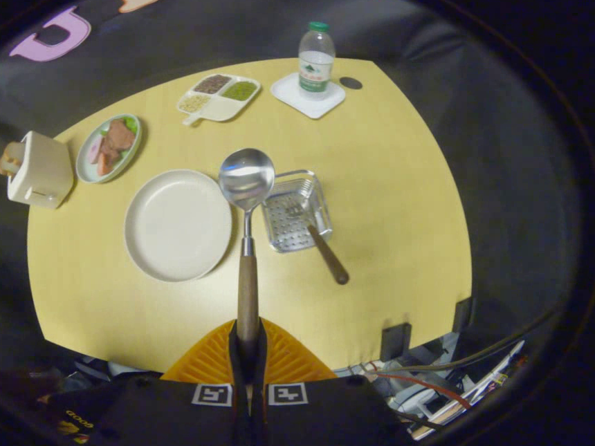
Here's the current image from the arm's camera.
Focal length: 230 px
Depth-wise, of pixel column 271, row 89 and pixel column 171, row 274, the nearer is pixel column 171, row 274.
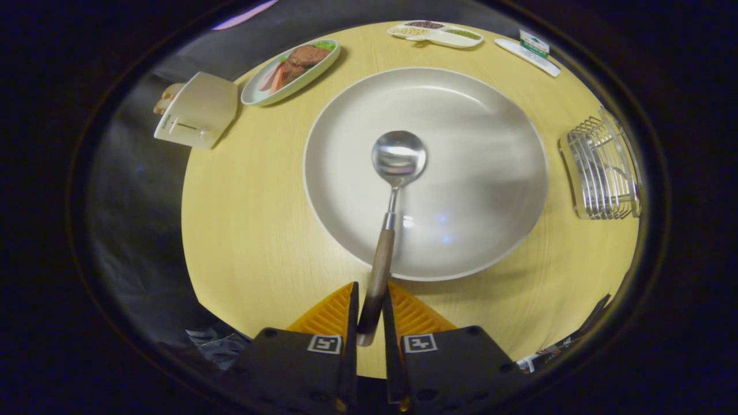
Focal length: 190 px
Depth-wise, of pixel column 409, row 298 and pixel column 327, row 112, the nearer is pixel column 409, row 298.
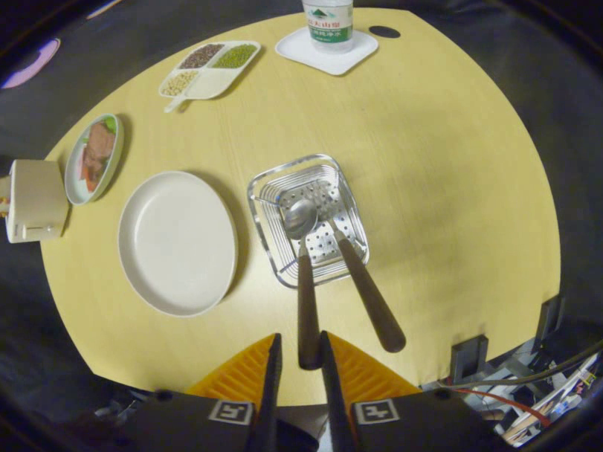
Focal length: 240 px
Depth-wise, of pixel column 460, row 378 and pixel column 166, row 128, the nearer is pixel column 460, row 378.
